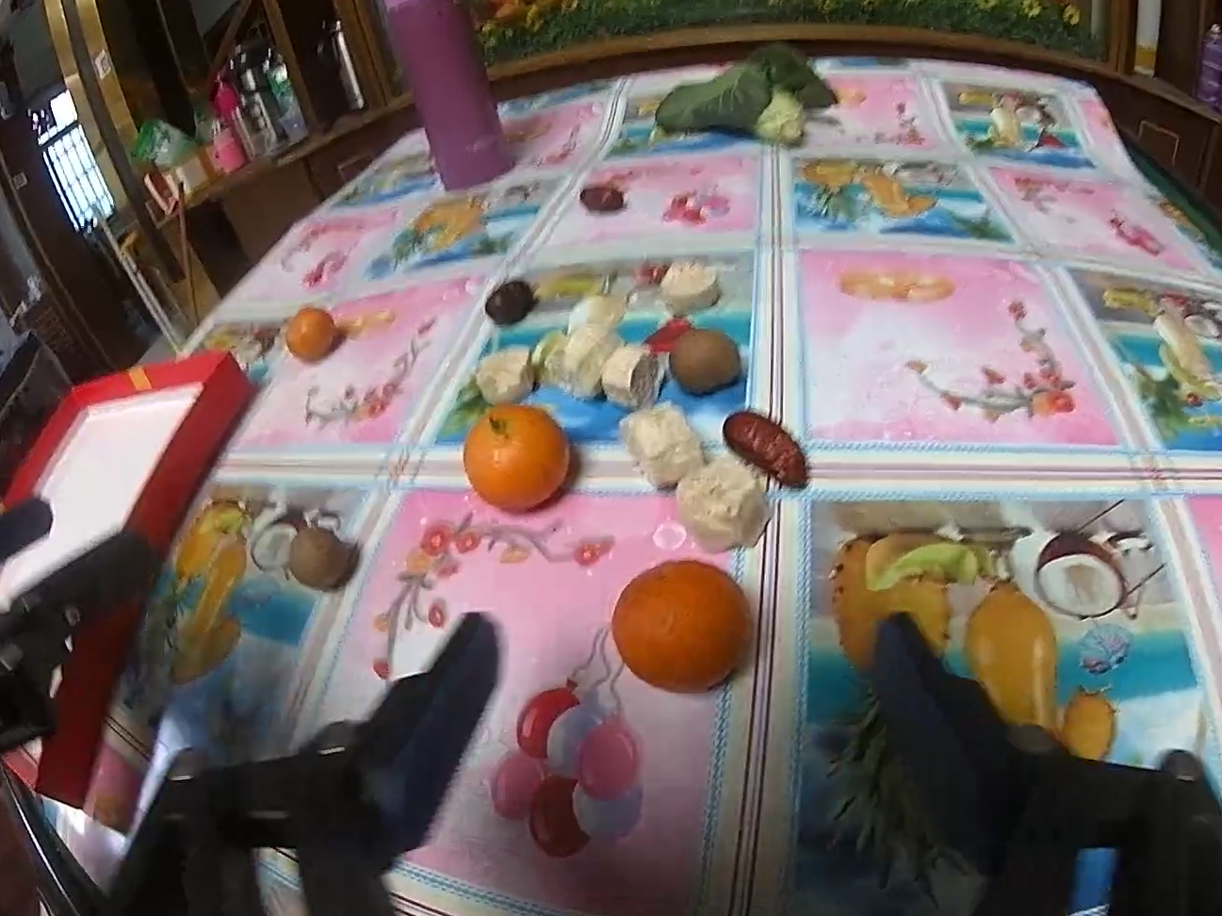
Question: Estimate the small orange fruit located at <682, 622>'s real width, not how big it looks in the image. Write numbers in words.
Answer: three centimetres

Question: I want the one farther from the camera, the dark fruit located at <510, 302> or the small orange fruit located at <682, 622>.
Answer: the dark fruit

